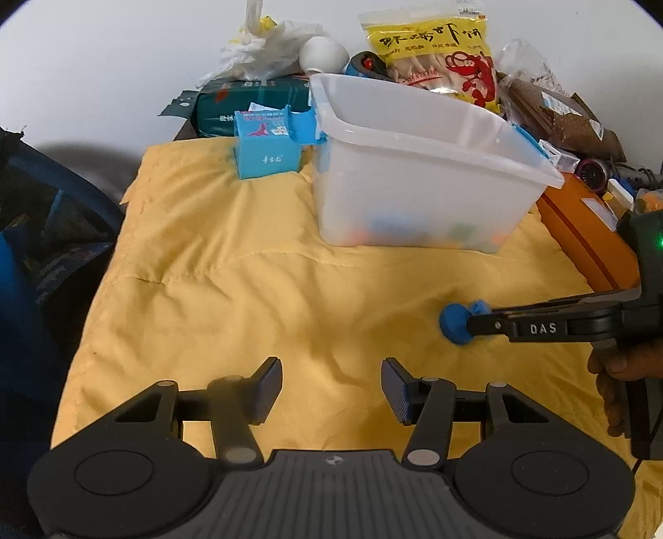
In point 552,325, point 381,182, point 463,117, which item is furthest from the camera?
point 463,117

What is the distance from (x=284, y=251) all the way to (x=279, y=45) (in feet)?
1.39

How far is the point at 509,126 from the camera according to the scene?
12.66 inches

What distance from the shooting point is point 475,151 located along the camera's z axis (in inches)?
8.82

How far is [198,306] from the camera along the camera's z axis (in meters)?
0.24

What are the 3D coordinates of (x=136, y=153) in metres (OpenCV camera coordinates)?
(-0.498, -0.361, 0.615)

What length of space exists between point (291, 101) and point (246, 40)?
0.14 metres

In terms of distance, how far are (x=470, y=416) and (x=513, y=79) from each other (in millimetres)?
642

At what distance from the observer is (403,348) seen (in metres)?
0.25

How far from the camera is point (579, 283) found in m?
0.34

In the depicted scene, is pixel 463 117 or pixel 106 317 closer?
pixel 106 317

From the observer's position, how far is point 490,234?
332 mm

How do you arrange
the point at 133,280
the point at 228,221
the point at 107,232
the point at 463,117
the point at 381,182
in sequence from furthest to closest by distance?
1. the point at 107,232
2. the point at 463,117
3. the point at 228,221
4. the point at 381,182
5. the point at 133,280

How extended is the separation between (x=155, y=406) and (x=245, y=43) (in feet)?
1.75

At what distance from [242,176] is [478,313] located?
0.32 metres

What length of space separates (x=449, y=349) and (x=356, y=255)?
0.424ft

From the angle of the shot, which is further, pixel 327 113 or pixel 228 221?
pixel 228 221

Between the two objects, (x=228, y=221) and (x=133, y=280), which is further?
(x=228, y=221)

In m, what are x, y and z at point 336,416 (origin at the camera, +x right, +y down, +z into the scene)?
(0.003, 0.082, 0.197)

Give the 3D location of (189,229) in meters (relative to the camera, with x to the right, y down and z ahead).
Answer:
(-0.143, -0.065, 0.282)

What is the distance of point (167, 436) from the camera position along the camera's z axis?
60 millimetres

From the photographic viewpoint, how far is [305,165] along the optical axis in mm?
395

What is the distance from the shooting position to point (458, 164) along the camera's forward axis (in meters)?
0.24
